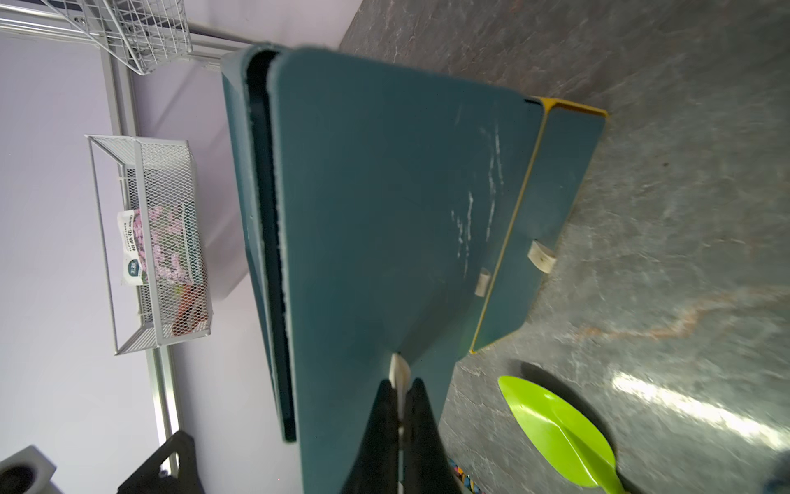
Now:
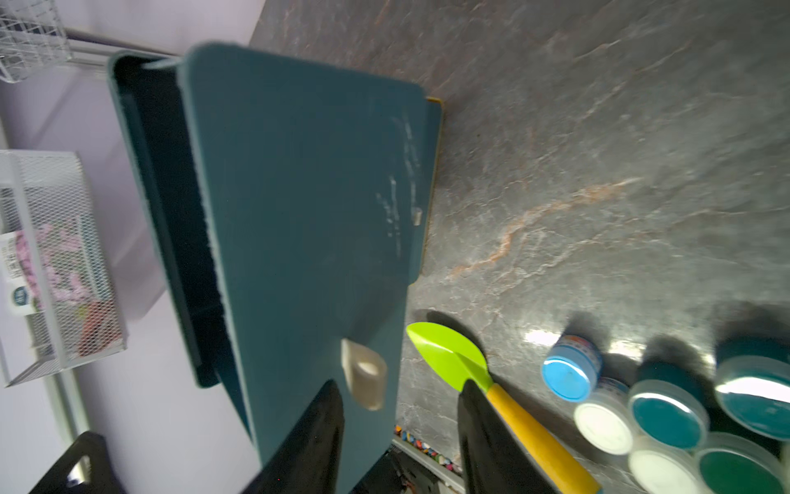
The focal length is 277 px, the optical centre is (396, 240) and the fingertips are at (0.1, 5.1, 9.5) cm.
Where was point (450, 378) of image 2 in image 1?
[551, 456]
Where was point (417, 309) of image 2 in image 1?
[513, 358]
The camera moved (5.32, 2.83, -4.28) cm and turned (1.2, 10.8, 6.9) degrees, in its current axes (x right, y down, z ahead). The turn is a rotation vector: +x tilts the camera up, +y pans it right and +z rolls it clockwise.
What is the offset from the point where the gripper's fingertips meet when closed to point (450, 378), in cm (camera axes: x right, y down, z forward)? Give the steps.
Match in image 1: (551, 456)
Lens distortion: small
Without the rotation = (551, 456) rotated by (-1.2, -10.8, -6.9) degrees = (513, 430)
Parallax in x = 513 - 450 = 63 px
Pixels from centre = 513 - 396 = 117 px
Depth = (focal length * move right - pixels from centre * move ahead) / parallax = (277 * 5.32 - 117 * (-4.28)) / 63 = (1473.64 - (-500.76)) / 63 = 1974.4 / 63 = 31.3 cm
Right of the camera: about 6.1 cm
Down from the camera: about 14.5 cm
Offset = (right, down, depth) - fingertips = (6.1, 14.5, 31.3) - (0.1, 5.1, 9.5) = (6.0, 9.4, 21.8) cm
Between the fingers? no
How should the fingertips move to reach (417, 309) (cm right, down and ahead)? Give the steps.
Match in image 1: (513, 358)
Lens distortion: small
Without the rotation = (513, 358) rotated by (-1.2, -10.8, -6.9) degrees = (469, 346)
Parallax in x = 469 - 417 = 52 px
Pixels from centre = 469 - 396 = 73 px
Depth = (focal length * move right - pixels from centre * move ahead) / parallax = (277 * 5.32 - 73 * (-4.28)) / 52 = (1473.64 - (-312.44)) / 52 = 1786.08 / 52 = 34.3 cm
Right of the camera: about 2.6 cm
Down from the camera: about 7.9 cm
Offset = (right, down, depth) - fingertips = (2.6, 7.9, 34.3) - (0.1, 5.1, 9.5) = (2.5, 2.8, 24.8) cm
Between the fingers? no
